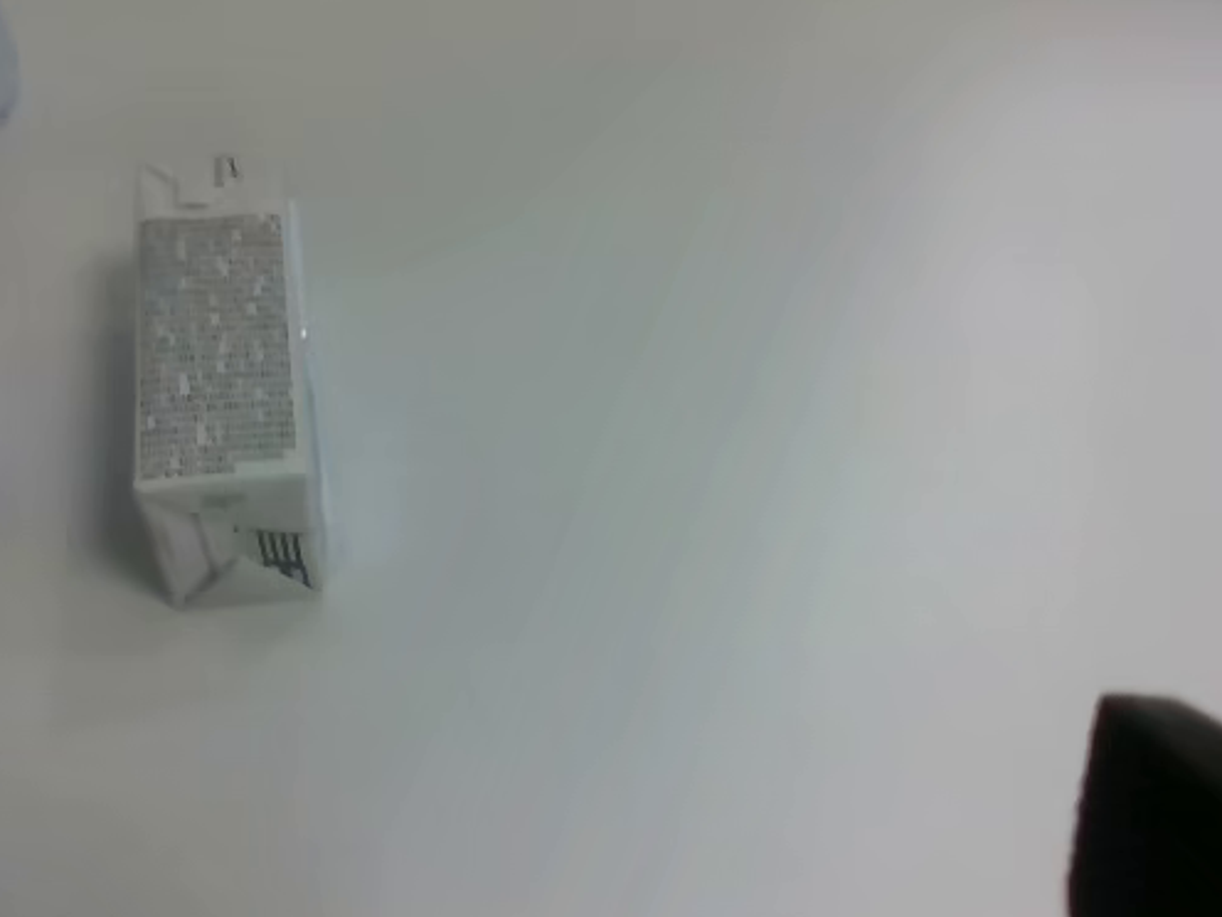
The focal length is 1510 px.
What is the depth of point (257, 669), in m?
0.399
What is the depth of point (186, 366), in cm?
37.1
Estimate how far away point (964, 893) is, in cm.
37.7
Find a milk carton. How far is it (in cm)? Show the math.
Location: (225, 400)
Edge pixels: (134, 384), (308, 368)
Size in the image = √((308 − 134)² + (384 − 368)²) = 175 px
Physical size ≈ 4.2 cm
Depth = focal length × physical size ÷ size in the image = 1510 × 4.2 ÷ 175 = 36.2 cm
